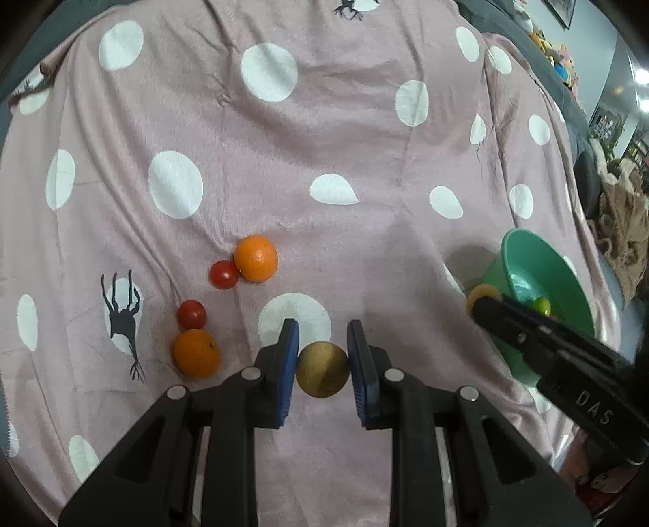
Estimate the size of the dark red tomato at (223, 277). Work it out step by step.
Actual size ~ 2.8 cm
Edge pixels: (223, 260), (223, 289)
Size in pixels = 289 - 260 = 29 px
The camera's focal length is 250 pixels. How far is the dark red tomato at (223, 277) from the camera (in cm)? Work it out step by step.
Distance = focal length * actual size / size in pixels = 250 * 2.8 / 29 = 24.1 cm
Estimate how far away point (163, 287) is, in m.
0.19
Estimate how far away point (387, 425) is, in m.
0.07
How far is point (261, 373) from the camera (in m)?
0.08
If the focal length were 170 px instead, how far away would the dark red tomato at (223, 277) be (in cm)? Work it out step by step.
Distance = focal length * actual size / size in pixels = 170 * 2.8 / 29 = 16.4 cm
